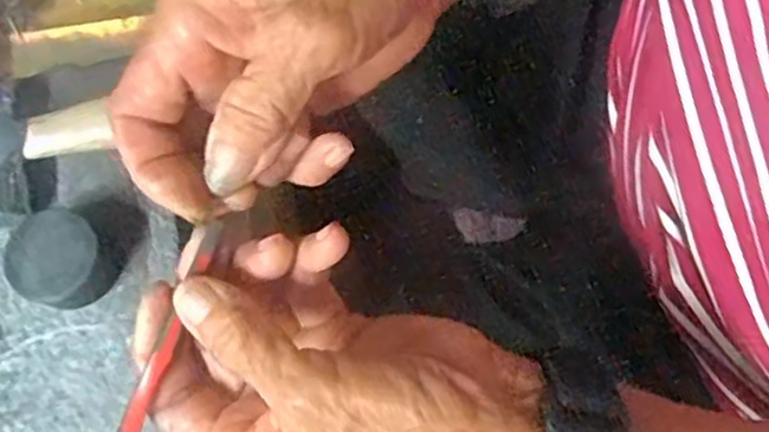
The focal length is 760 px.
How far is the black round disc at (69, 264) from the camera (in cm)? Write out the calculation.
Opposite edges: (2, 265), (121, 266)
Real size ≈ 4.8 cm
Size in pixels = √((121 - 2)² + (266 - 265)²) = 119 px
Depth = focal length × real size / size in pixels = 760 × 4.8 / 119 = 30.7 cm
